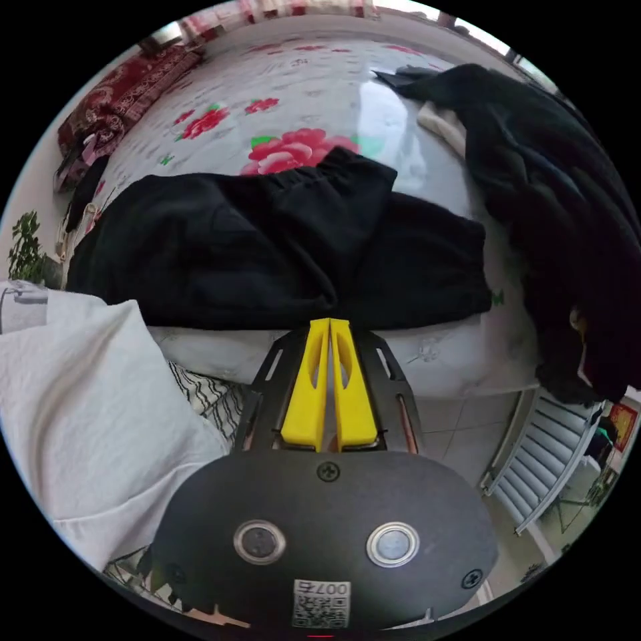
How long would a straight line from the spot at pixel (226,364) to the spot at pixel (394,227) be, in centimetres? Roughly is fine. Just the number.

26

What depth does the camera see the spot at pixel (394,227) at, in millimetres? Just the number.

186

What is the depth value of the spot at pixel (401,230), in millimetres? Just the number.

185

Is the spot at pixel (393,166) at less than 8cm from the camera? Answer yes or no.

no

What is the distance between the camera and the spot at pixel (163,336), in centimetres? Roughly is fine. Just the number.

22

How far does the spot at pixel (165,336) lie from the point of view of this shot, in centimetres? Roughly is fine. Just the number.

22

